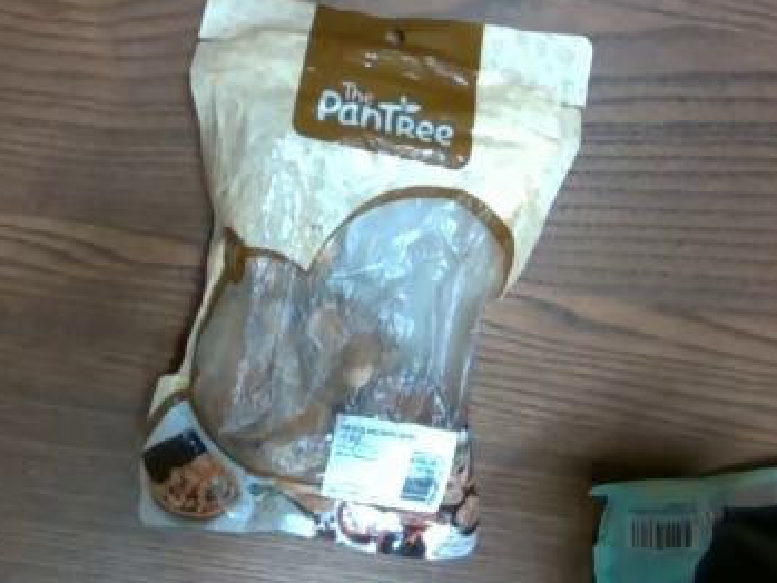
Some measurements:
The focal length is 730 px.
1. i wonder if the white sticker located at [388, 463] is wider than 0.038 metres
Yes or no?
yes
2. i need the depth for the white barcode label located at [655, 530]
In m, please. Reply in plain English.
The camera sees the white barcode label located at [655, 530] at a depth of 0.310 metres.
